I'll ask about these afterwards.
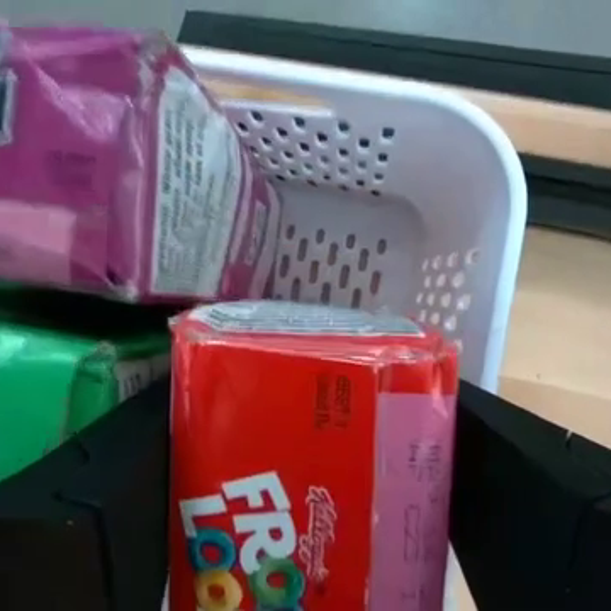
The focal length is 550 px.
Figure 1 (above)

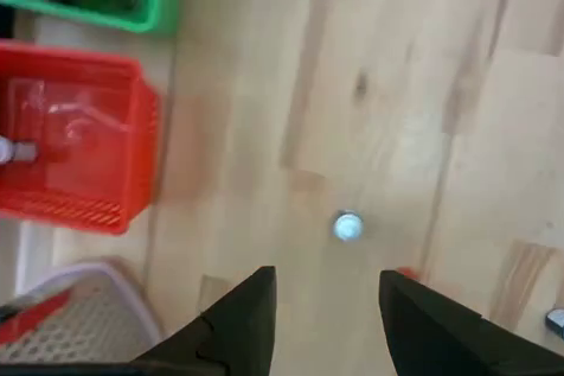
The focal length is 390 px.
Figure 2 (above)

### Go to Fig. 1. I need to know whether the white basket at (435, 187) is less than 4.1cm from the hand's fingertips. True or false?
false

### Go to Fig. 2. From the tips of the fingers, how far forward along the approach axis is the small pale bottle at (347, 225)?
about 14.0cm

